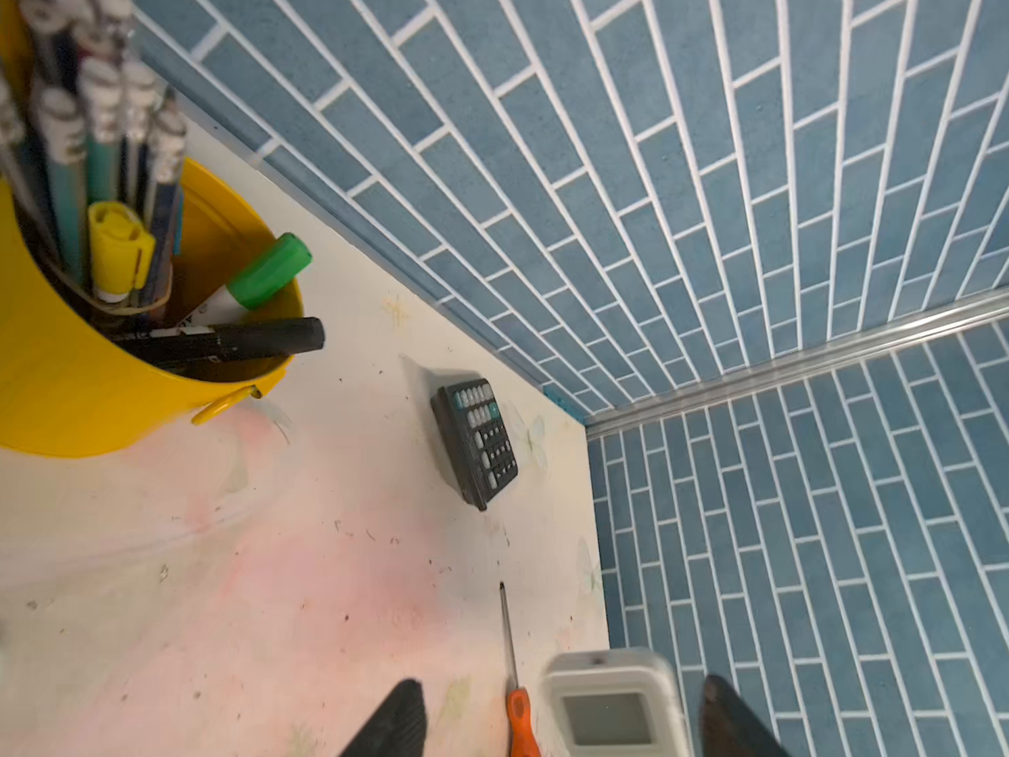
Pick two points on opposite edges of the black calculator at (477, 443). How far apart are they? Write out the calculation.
Physical size ≈ 11.5 cm
Endpoints: (457, 384), (495, 494)
Size in pixels = √((495 - 457)² + (494 - 384)²) = 116 px
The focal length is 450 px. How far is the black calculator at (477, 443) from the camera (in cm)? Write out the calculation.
Depth = focal length × physical size / size in pixels = 450 × 11.5 / 116 = 44.6 cm
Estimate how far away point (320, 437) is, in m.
0.340
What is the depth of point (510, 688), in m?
0.477
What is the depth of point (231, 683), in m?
0.256
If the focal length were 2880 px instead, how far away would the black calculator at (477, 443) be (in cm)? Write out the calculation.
Depth = focal length × physical size / size in pixels = 2880 × 11.5 / 116 = 285.5 cm
